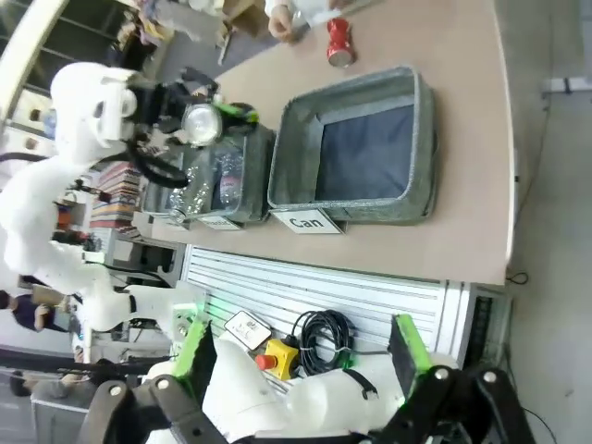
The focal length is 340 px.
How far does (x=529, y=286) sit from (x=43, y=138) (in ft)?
18.919

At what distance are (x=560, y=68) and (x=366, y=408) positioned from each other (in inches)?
60.31

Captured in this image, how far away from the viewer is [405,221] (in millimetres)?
498

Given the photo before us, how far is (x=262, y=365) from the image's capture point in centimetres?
70.8

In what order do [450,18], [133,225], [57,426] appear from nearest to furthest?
[450,18], [57,426], [133,225]

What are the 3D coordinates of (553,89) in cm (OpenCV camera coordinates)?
(109.6, -59.2, 103.5)

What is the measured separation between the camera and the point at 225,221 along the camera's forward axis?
780 millimetres

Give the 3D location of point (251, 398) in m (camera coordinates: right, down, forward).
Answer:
(-0.050, 0.188, 0.336)

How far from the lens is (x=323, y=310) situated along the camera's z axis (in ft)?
2.457

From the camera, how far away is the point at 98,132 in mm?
418

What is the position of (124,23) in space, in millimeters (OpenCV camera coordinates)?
(-3201, -3810, 4829)

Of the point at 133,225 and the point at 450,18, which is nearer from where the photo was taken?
the point at 450,18

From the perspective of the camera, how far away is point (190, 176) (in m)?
0.888

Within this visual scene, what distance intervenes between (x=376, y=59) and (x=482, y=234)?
0.402m

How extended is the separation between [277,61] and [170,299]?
824mm

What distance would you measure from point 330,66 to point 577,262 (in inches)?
42.86

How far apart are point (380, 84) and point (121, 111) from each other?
0.399m

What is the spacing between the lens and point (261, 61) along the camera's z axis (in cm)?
90.2

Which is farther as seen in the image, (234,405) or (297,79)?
(297,79)

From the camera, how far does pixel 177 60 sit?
4.067 meters

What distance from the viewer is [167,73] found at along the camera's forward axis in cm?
419.5

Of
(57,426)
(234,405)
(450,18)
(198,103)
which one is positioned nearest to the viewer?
(234,405)

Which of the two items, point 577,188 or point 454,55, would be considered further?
point 577,188
